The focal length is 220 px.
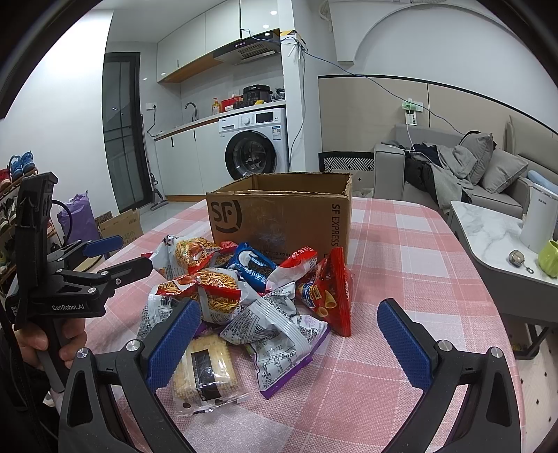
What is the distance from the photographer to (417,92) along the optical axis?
5.050ft

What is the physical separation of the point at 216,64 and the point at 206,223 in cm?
299.3

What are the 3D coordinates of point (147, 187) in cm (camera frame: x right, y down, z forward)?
(-205.8, -76.7, 254.6)

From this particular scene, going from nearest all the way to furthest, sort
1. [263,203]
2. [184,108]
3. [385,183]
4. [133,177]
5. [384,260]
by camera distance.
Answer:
[263,203], [384,260], [385,183], [133,177], [184,108]

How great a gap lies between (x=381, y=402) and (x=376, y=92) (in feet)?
8.124

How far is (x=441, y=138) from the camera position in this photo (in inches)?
61.62

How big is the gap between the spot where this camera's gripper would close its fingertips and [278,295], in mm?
61

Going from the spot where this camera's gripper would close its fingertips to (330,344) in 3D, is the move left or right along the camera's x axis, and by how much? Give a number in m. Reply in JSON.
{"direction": "right", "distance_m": 0.040}

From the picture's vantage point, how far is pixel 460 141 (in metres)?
1.481

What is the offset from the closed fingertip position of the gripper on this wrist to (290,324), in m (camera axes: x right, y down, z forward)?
(0.000, 0.032, 0.036)

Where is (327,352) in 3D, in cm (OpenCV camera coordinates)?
(3.8, 10.9, 18.7)

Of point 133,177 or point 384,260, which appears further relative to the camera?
point 133,177

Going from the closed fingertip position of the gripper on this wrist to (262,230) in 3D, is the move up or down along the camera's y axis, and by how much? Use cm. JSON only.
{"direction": "up", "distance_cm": 5.1}

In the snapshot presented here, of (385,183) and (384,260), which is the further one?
(385,183)

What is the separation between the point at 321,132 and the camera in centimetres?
215.7

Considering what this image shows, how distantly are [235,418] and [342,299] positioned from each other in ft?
0.485

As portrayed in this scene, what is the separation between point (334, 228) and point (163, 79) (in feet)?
11.187

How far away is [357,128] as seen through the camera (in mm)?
1993

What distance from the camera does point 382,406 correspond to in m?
0.126

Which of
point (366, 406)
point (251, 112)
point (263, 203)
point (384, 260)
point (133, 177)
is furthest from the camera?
point (133, 177)

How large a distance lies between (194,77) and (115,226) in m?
2.620

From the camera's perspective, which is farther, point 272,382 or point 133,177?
point 133,177

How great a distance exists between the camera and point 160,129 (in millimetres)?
2423

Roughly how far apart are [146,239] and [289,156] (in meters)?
1.522

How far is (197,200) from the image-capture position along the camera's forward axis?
8.440 feet

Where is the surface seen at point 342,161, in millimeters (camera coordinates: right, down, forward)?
(594, -875, 2211)

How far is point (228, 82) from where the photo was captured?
87.09 inches
